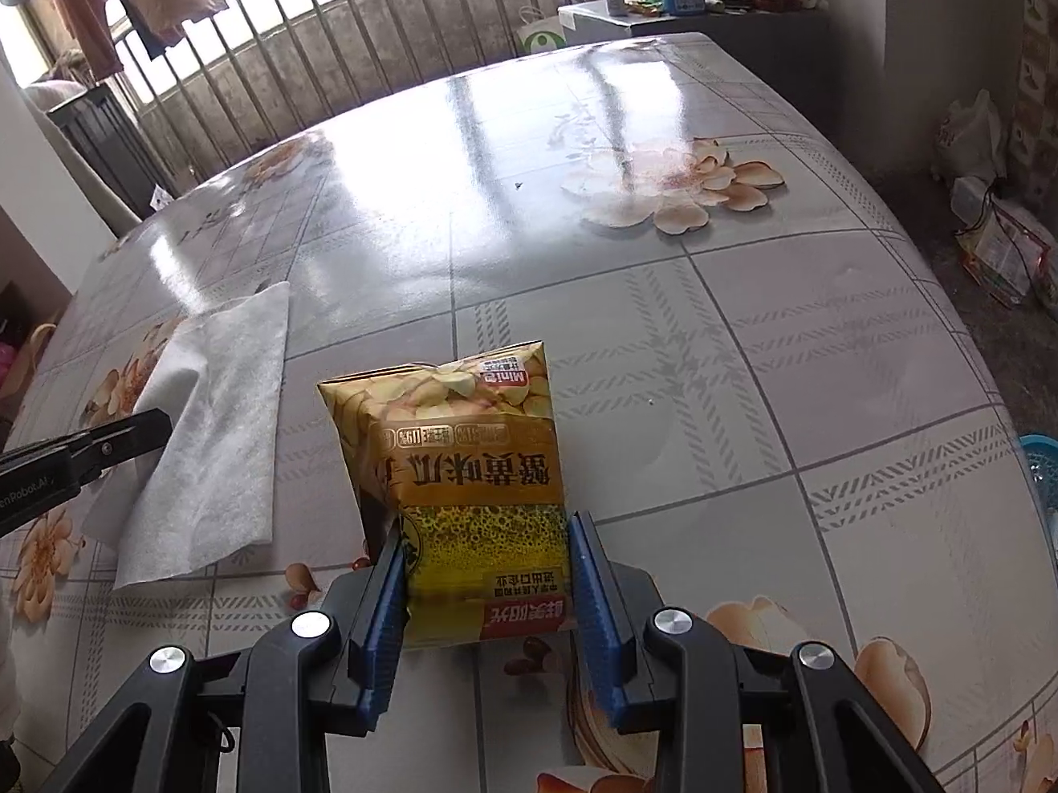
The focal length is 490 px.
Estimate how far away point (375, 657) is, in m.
0.074
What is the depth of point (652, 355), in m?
0.160
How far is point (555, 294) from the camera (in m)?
0.188
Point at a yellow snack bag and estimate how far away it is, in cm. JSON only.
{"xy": [450, 448], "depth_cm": 11.8}
